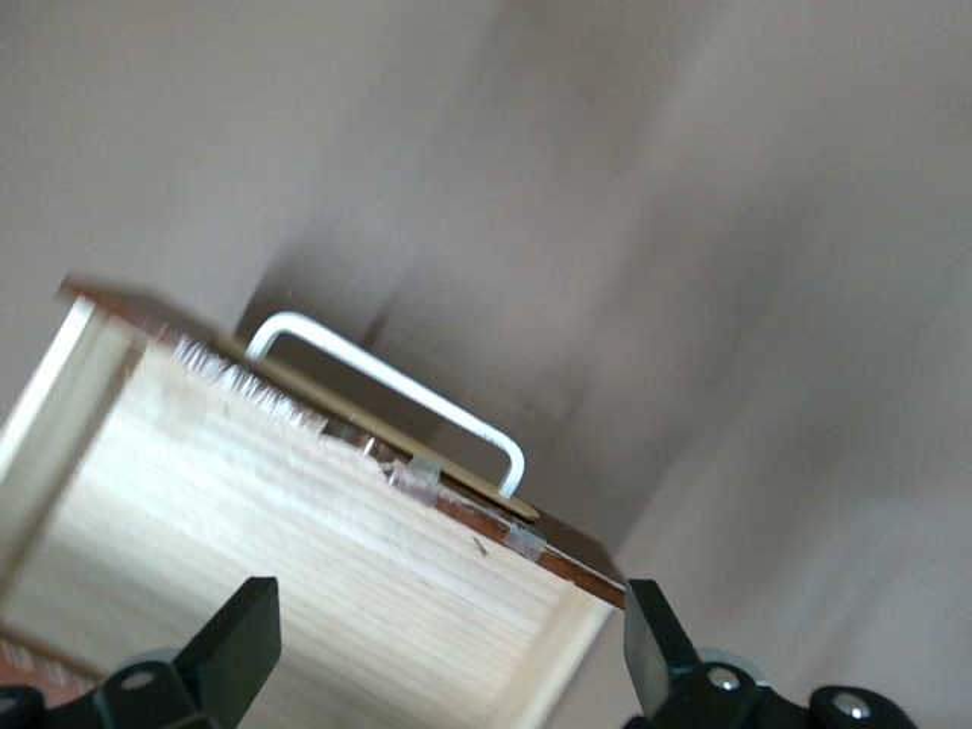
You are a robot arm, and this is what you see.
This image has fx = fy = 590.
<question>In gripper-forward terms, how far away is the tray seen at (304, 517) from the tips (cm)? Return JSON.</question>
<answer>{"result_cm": 19.5}</answer>
